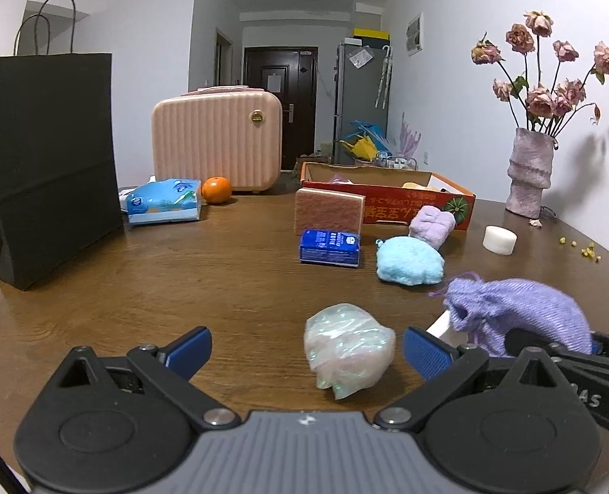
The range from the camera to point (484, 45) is 17in.
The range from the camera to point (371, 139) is 105in.
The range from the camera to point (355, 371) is 7in.
